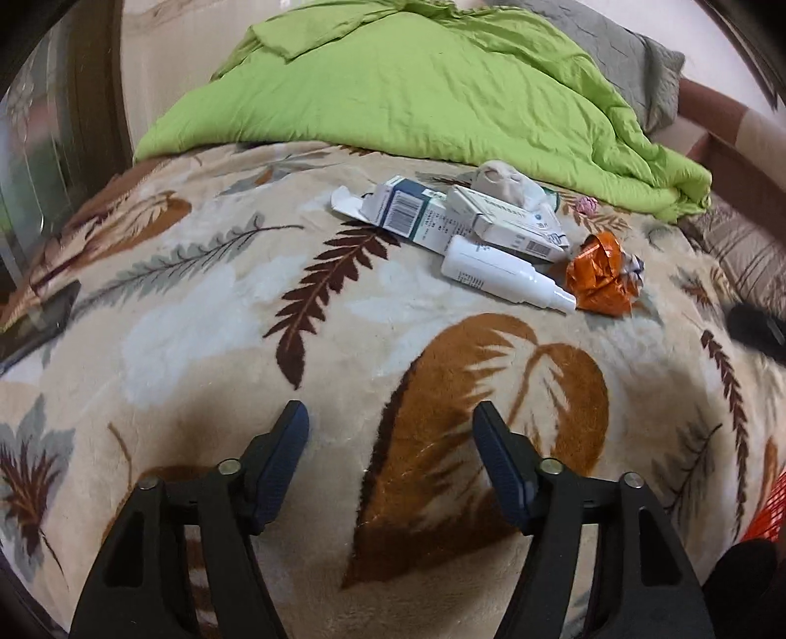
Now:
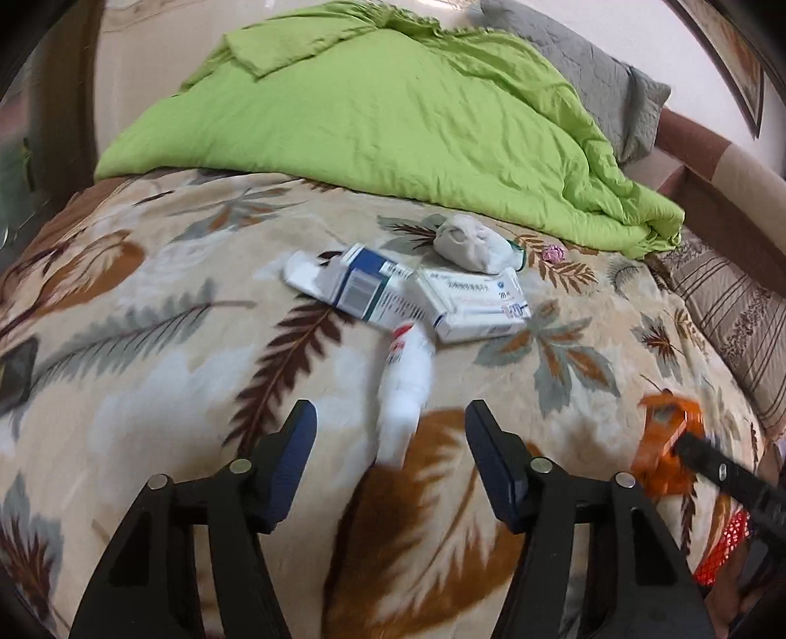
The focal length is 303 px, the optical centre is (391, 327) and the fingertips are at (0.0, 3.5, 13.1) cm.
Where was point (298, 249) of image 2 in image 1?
[343, 185]
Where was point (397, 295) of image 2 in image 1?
[439, 213]
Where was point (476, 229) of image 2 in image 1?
[509, 171]
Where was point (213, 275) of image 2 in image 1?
[261, 209]
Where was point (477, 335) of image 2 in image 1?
[516, 247]
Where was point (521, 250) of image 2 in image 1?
[554, 195]
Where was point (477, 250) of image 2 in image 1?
[512, 189]
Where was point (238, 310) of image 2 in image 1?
[287, 232]
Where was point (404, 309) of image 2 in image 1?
[446, 227]
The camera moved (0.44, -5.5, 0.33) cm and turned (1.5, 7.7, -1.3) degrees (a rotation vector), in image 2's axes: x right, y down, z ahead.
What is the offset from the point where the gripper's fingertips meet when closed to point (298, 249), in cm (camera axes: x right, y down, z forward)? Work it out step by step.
Match in image 1: (343, 185)
Lens distortion: too large to triangulate
Estimated depth ~ 25.2 cm
Right of the camera ~ -8.2 cm
Down from the camera ~ -6.9 cm
From the fingertips = (right, down, depth) - fingertips = (-8.2, -6.9, 25.2) - (0.0, 3.5, 13.1) = (-8.2, -10.4, 12.1) cm
Between the fingers? no
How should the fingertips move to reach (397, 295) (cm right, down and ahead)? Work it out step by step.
Match in image 1: (439, 213)
Lens distortion: too large to triangulate
Estimated depth ~ 20.7 cm
Right of the camera = (x - centre x) * depth / focal length = (397 - 391) * 20.7 / 303 = 0.4 cm
Down from the camera = (y - centre y) * depth / focal length = (295 - 327) * 20.7 / 303 = -2.2 cm
From the fingertips = (right, down, depth) - fingertips = (0.4, -2.2, 20.7) - (0.0, 3.5, 13.1) = (0.4, -5.7, 7.6) cm
Between the fingers? no
